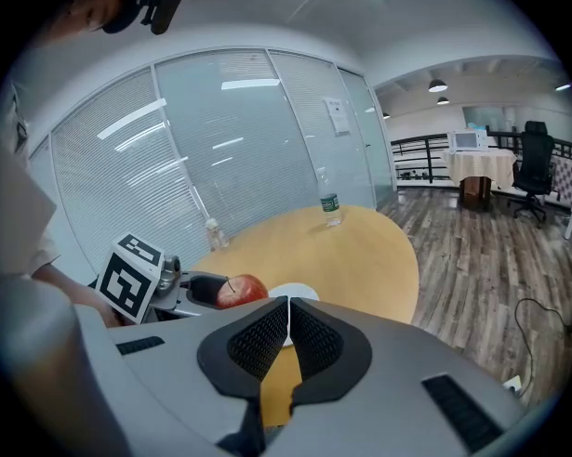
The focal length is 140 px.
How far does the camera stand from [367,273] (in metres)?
0.286

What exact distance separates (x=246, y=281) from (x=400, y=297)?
0.272 m

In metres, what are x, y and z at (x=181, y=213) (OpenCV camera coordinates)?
(-0.743, -0.109, 0.871)

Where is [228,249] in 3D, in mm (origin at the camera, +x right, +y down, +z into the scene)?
(-330, 120, 768)

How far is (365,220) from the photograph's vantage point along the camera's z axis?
1.611ft

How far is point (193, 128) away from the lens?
2.597 ft

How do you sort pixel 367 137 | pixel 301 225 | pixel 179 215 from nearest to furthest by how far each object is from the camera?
pixel 301 225 → pixel 179 215 → pixel 367 137

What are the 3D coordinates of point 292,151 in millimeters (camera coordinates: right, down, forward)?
(58, -714, 1207)

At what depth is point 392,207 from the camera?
1.933 metres

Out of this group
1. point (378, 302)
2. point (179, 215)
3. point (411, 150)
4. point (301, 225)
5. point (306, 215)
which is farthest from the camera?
point (411, 150)

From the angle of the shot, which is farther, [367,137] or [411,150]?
[411,150]

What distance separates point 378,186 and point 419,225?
101.2cm

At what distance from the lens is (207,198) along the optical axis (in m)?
0.948

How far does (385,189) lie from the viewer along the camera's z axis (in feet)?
7.331

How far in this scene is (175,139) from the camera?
0.747 metres

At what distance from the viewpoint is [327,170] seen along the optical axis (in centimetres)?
144.5

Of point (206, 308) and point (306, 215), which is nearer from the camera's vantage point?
point (206, 308)

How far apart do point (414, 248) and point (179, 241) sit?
2082 mm

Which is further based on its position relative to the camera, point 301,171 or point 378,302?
point 301,171

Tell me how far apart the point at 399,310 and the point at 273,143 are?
4.306 ft

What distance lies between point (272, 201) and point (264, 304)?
3.773 feet

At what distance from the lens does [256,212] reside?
3.761 feet

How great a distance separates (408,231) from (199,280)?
1.944 meters
